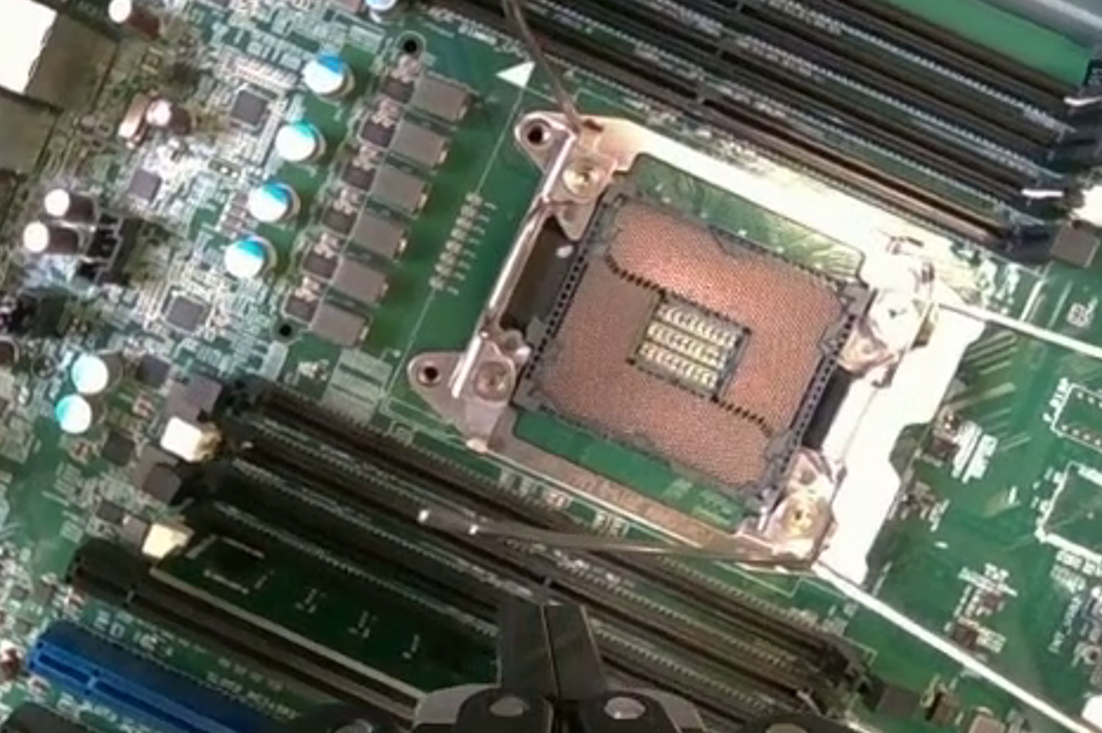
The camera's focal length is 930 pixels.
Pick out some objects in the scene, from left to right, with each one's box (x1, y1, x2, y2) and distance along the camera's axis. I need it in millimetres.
1. silver cylindrical capacitor: [21, 220, 85, 255], 193 mm
2. silver cylindrical capacitor: [40, 187, 97, 225], 192 mm
3. black expansion slot: [66, 539, 416, 721], 195 mm
4. silver cylindrical capacitor: [144, 97, 192, 137], 190 mm
5. black expansion slot: [220, 430, 828, 721], 196 mm
6. black RAM slot: [234, 430, 818, 709], 197 mm
7. black RAM slot: [234, 489, 804, 724], 198 mm
8. black RAM slot: [246, 383, 861, 681], 195 mm

